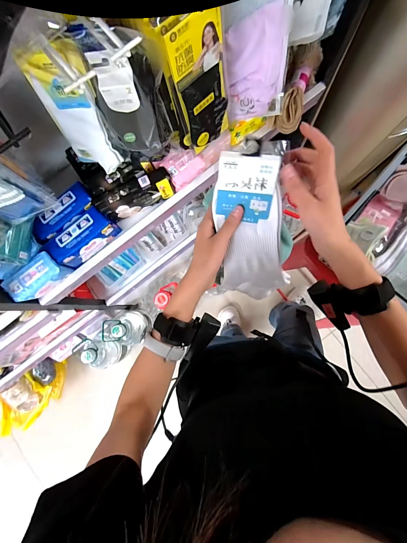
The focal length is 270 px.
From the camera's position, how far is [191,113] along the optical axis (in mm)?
473

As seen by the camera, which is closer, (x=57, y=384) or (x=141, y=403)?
(x=141, y=403)

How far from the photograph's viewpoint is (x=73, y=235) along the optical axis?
58.5 centimetres

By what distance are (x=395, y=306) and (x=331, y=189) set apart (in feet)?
0.519

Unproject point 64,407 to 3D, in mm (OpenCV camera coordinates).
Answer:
(-739, 724, 1431)

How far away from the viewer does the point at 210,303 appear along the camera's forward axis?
134.7 centimetres

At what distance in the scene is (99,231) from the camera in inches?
23.27

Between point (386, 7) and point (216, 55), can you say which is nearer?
point (216, 55)

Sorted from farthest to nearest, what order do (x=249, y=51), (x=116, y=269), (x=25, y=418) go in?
(x=25, y=418)
(x=116, y=269)
(x=249, y=51)

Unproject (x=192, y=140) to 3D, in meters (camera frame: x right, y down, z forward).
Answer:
(-0.022, -0.256, 0.529)

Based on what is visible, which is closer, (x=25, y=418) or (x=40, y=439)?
(x=25, y=418)

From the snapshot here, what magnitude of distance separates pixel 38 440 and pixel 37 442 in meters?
0.012

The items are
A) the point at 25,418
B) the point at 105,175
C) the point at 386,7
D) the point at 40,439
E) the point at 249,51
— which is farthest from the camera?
the point at 40,439

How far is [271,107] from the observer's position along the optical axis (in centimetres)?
58.1

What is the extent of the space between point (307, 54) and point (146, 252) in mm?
721

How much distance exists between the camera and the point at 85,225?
1.919 ft

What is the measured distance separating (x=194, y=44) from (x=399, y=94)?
2.439ft

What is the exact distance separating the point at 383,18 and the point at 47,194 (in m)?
0.898

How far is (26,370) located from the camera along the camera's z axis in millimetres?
1125

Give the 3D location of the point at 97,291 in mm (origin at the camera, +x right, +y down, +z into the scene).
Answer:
(-416, 77, 1057)

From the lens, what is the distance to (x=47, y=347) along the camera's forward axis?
3.446 ft

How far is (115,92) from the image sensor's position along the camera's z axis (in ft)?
1.279

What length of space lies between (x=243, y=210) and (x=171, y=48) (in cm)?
23.8
